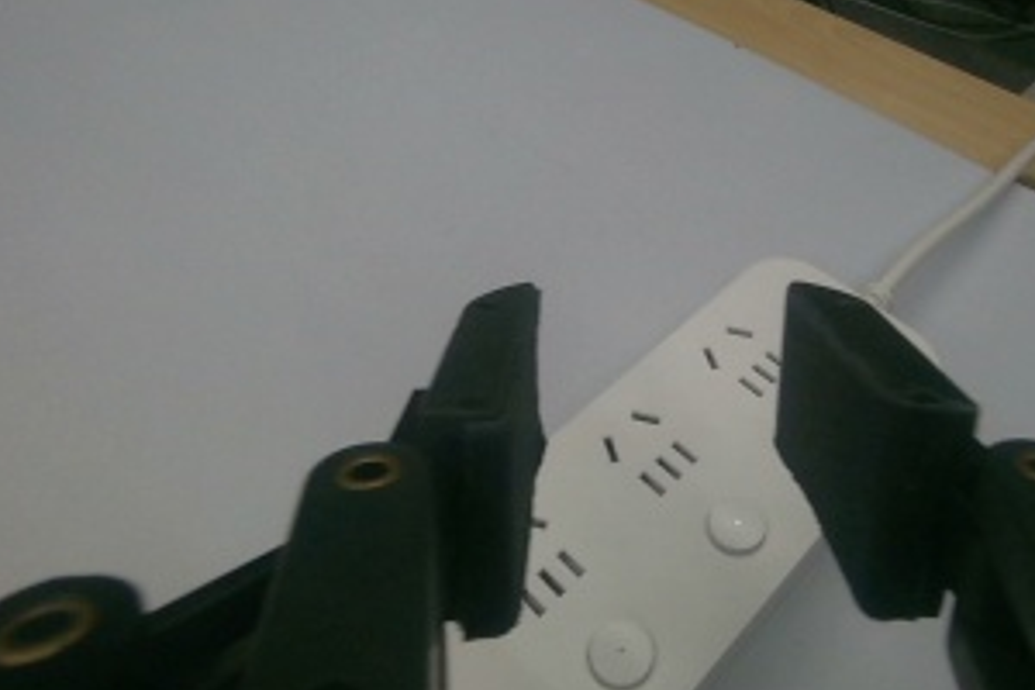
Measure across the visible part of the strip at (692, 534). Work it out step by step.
Physical span ≈ 6.6 cm
Edges: (563, 428), (772, 599)
Span in pixels = √((772 - 563)² + (599 - 428)²) = 270 px
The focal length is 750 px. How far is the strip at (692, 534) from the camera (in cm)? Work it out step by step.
Depth = focal length · physical span / span in pixels = 750 · 6.6 / 270 = 18.3 cm
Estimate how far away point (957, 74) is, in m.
0.386
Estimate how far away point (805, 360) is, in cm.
9.2
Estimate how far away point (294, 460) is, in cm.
22.8
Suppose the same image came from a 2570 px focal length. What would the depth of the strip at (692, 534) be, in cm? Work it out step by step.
Depth = focal length · physical span / span in pixels = 2570 · 6.6 / 270 = 62.8 cm
